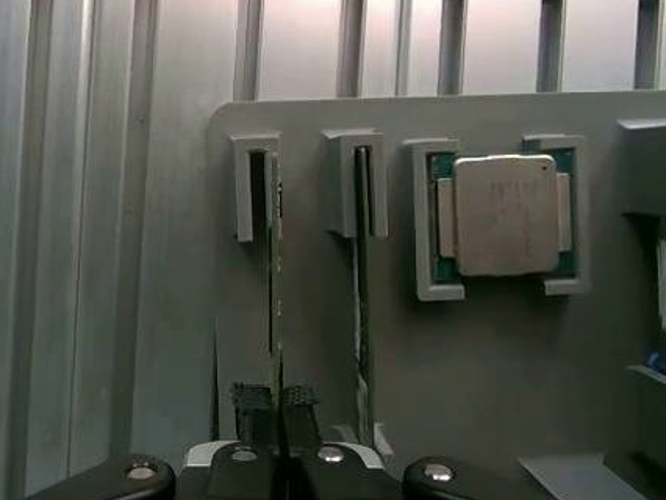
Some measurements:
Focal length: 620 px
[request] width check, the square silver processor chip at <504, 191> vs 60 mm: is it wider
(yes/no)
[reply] no
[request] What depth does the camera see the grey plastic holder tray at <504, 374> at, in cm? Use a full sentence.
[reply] The depth of the grey plastic holder tray at <504, 374> is 23.5 cm.
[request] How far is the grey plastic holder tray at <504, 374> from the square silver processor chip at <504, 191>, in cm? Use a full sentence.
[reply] A string stretched from the grey plastic holder tray at <504, 374> to the square silver processor chip at <504, 191> would measure 7.2 cm.
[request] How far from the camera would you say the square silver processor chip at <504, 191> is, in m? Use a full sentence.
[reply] Along the camera's viewing axis, the square silver processor chip at <504, 191> is 0.220 m out.
